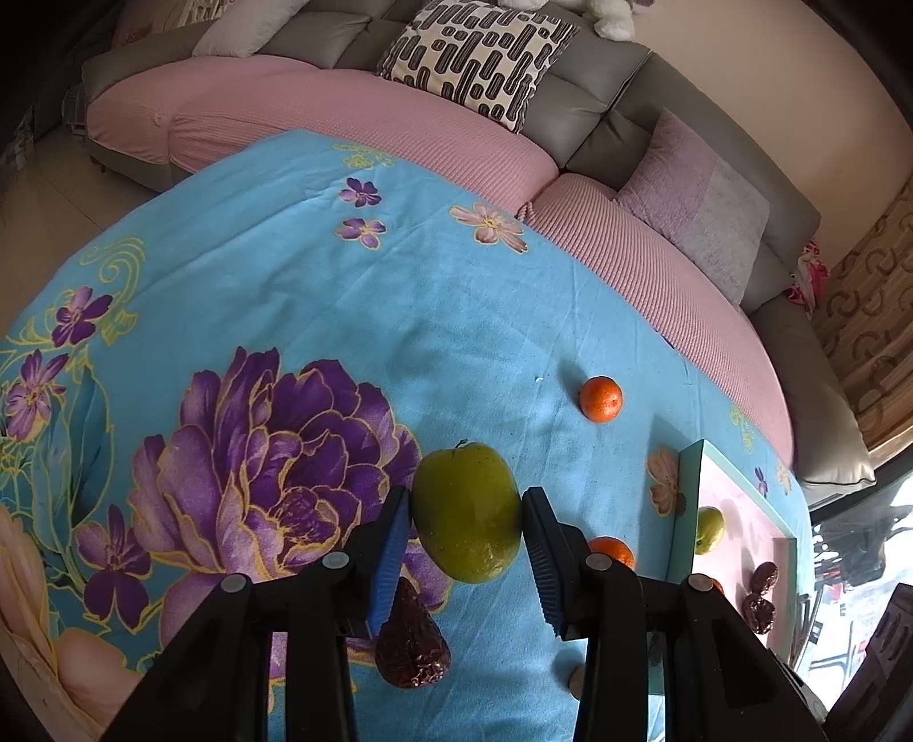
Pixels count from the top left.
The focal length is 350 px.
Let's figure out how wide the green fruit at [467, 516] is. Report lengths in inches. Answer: 1.4
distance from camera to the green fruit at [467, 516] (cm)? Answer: 10.2
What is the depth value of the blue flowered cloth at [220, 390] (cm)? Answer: 15.4
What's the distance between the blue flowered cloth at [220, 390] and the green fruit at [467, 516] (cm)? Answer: 14.6
